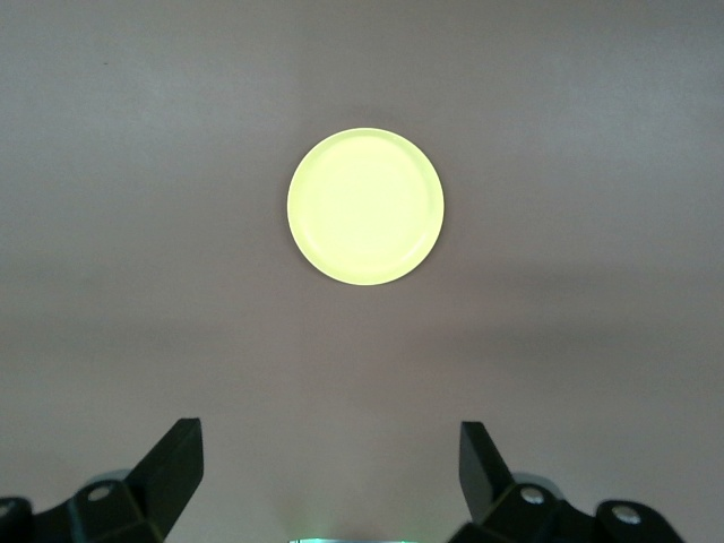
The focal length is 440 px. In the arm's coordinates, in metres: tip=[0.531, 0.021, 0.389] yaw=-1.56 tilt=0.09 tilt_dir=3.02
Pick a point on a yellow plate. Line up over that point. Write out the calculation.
Yellow plate: pixel (365, 206)
Going straight down, the gripper lands at: (356, 257)
Offset right in the picture ~ 0.012 m
Offset up in the picture ~ 0.062 m
Picture right, in the arm's axes = (cos(yaw), sin(yaw)) = (cos(-1.56), sin(-1.56)) = (0.011, -1.000)
Picture up, in the arm's axes = (-sin(yaw), cos(yaw)) = (1.000, 0.011)
Move = offset right * picture right + offset up * picture up = 0.012 * (0.011, -1.000) + 0.062 * (1.000, 0.011) = (0.062, -0.011) m
New position = tip + move = (0.531, 0.021) + (0.062, -0.011) = (0.593, 0.010) m
Length of the move = sqrt(0.062**2 + (-0.011)**2) = 0.063 m
Lined up before moving (within 0.02 m)? 0.063 >= 0.02, so no
